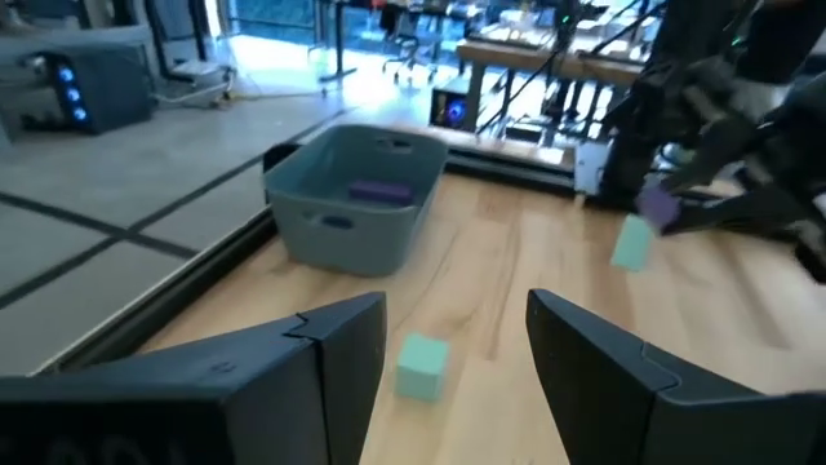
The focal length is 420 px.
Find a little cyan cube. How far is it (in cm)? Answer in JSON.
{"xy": [422, 357], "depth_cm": 27.8}
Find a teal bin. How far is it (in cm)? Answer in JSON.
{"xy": [345, 234], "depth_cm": 35.9}
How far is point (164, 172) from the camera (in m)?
2.313
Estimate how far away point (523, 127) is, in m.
2.675
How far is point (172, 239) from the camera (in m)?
1.797
